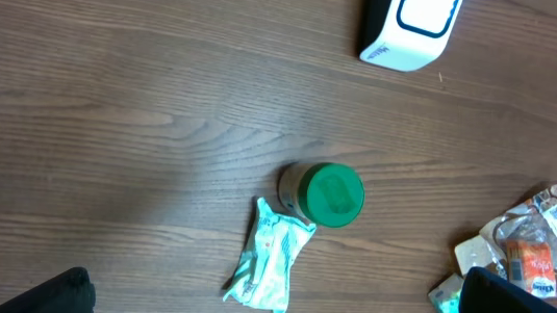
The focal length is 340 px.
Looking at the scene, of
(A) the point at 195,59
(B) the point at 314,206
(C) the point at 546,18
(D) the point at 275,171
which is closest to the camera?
(B) the point at 314,206

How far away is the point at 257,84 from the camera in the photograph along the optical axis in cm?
40.4

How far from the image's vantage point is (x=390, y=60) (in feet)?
1.437

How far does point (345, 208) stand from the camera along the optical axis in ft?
1.136

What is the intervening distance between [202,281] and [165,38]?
0.276 meters

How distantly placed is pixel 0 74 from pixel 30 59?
3.1 cm

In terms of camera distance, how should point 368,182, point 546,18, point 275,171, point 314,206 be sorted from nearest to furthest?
point 314,206, point 275,171, point 368,182, point 546,18

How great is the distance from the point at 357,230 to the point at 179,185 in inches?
9.32

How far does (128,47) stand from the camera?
0.356 metres

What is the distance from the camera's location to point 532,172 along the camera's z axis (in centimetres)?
55.4

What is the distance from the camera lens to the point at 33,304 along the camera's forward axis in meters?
0.068

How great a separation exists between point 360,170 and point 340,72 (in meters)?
0.129

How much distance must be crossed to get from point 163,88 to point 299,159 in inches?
7.03

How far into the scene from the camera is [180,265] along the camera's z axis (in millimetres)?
372

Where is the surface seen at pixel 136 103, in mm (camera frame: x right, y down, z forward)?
(-153, -57, 358)

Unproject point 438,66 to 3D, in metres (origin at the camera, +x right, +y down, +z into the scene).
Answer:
(0.225, -0.127, 0.492)

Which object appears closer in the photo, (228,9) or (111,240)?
(111,240)

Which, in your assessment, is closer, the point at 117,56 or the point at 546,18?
the point at 117,56

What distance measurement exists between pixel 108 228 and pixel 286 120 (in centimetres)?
23.6

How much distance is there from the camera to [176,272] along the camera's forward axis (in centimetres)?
37.1

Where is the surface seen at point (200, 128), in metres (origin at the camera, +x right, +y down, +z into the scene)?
(-0.089, -0.032, 0.380)

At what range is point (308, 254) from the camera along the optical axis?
16.73 inches
